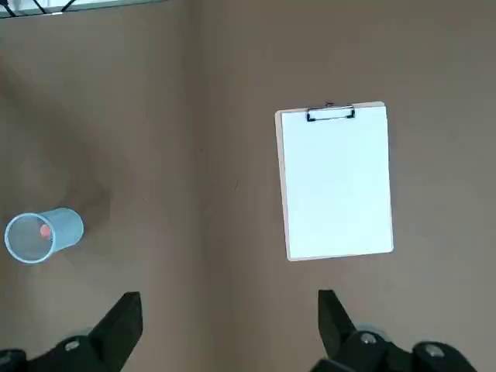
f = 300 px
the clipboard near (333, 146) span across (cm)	22
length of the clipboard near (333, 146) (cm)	31
